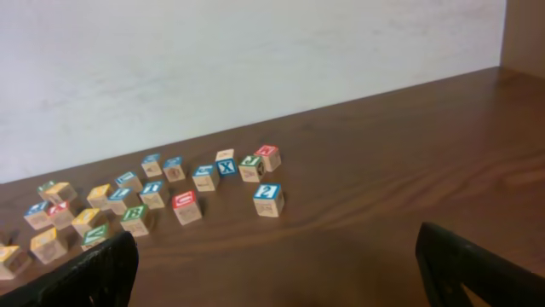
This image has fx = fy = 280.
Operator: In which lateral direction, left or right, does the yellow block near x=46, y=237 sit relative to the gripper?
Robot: left
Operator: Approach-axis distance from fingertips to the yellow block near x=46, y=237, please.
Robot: around 21.5cm
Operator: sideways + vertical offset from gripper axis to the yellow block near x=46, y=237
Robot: 30.4cm to the left, 18.8cm down
